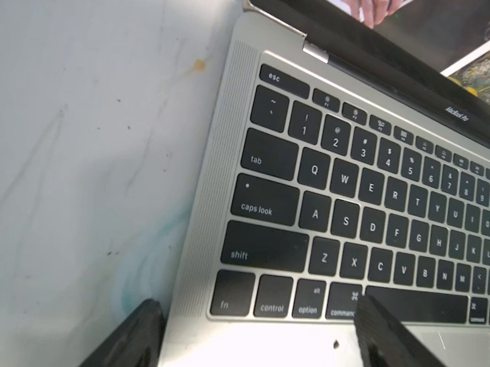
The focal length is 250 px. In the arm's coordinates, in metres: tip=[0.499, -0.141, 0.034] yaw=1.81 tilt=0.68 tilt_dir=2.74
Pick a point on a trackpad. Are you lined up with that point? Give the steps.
Trackpad: at (460, 349)
Going straight down, the gripper lands at: (249, 291)
Error right in the image ≈ 0.144 m
Error up in the image ≈ -0.060 m
Image right, in the arm's axes = (cos(yaw), sin(yaw)) = (cos(1.81), sin(1.81)) = (-0.237, 0.972)
Image up, in the arm's axes = (-sin(yaw), cos(yaw)) = (-0.972, -0.237)
Move = error right · image right + error up · image up = 0.144 · (-0.237, 0.972) + (-0.060) · (-0.972, -0.237) = (0.024, 0.154) m
New position = tip + move = (0.499, -0.141) + (0.024, 0.154) = (0.523, 0.013) m
Distance to move = √(0.024² + 0.154²) = 0.156 m
Lined up (within 0.02 m)? 0.156 ≥ 0.02, so no
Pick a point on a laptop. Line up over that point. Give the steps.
Laptop: at (400, 125)
Going straight down, the gripper lands at: (249, 291)
Error right in the image ≈ 0.094 m
Error up in the image ≈ 0.071 m
Image right, in the arm's axes = (cos(yaw), sin(yaw)) = (cos(1.81), sin(1.81)) = (-0.237, 0.972)
Image up, in the arm's axes = (-sin(yaw), cos(yaw)) = (-0.972, -0.237)
Move = error right · image right + error up · image up = 0.094 · (-0.237, 0.972) + 0.071 · (-0.972, -0.237) = (-0.091, 0.075) m
New position = tip + move = (0.499, -0.141) + (-0.091, 0.075) = (0.408, -0.066) m
Distance to move = √((-0.091)² + 0.075²) = 0.118 m
Lined up before moving (within 0.02 m)? 0.118 ≥ 0.02, so no
